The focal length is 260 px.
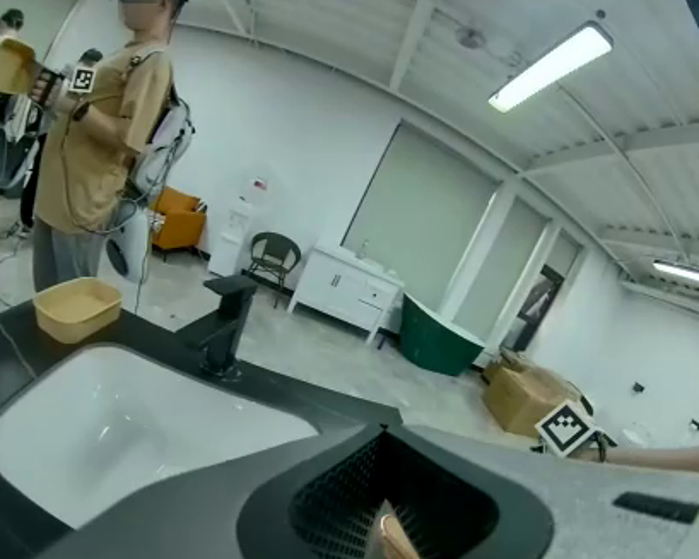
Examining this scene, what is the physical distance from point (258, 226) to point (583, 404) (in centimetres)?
439.2

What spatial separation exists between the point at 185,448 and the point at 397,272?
3.106 meters

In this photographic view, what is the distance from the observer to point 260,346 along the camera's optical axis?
1.954m

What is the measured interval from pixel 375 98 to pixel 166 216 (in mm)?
2717

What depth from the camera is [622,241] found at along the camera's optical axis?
248.2cm

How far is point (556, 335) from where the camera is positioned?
335.3cm

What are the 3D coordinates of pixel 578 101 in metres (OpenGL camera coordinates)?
(1.876, 1.590, -1.449)

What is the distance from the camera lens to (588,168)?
2.059m

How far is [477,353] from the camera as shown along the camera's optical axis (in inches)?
109.62

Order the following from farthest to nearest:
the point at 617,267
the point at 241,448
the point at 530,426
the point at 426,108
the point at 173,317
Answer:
the point at 617,267 > the point at 426,108 > the point at 530,426 > the point at 173,317 > the point at 241,448

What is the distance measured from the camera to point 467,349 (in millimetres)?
2735

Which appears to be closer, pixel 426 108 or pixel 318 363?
pixel 318 363

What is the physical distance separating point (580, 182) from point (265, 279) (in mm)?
4148

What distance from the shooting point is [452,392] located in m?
2.493

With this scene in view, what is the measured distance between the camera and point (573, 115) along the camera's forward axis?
64.05 inches

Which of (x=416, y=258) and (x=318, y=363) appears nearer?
(x=318, y=363)

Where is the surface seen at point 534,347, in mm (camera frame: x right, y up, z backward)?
(2986, -1096, -3444)

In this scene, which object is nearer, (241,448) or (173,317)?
(241,448)

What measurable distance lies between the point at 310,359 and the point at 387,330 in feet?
4.758

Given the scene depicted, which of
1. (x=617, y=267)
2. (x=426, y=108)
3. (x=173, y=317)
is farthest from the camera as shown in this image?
(x=617, y=267)

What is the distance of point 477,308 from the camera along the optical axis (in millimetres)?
3386

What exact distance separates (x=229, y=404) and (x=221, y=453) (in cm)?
10.6

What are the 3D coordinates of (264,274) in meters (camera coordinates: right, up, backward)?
(-1.057, 0.069, -3.159)
